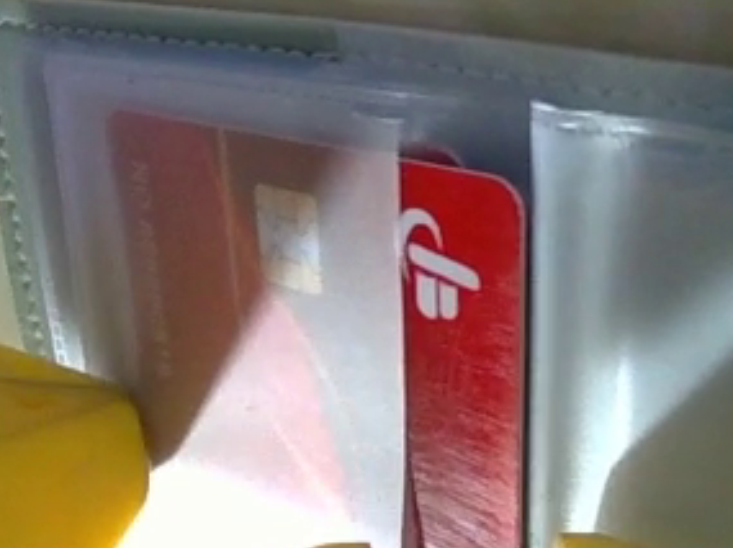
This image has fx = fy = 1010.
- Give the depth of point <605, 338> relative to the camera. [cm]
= 8.8
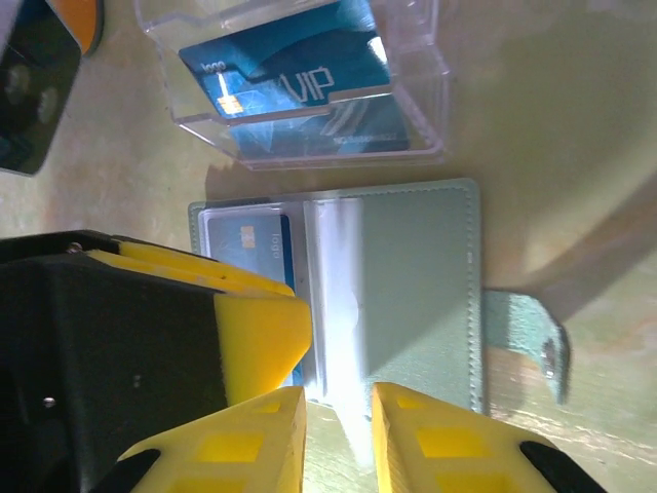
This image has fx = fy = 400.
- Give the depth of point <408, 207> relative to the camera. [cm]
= 15.6
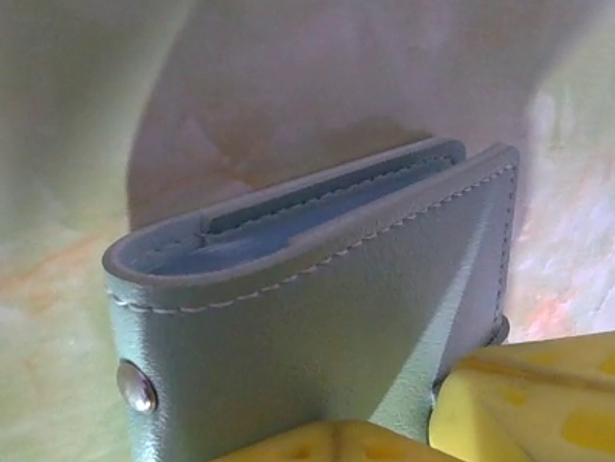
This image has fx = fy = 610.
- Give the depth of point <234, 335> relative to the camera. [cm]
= 7.1
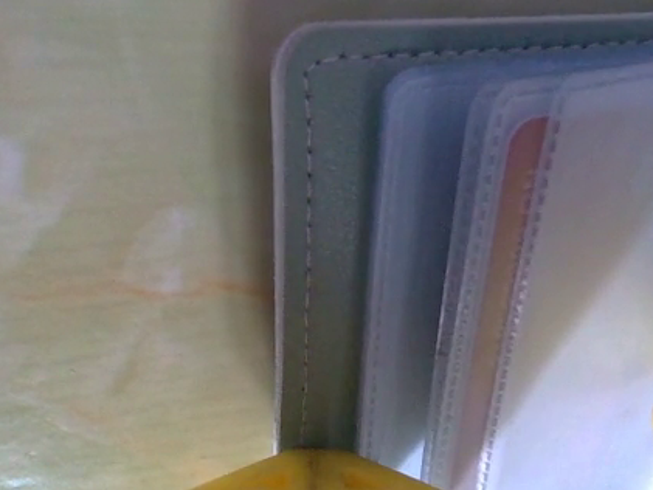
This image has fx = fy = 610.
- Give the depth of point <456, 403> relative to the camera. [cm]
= 8.8
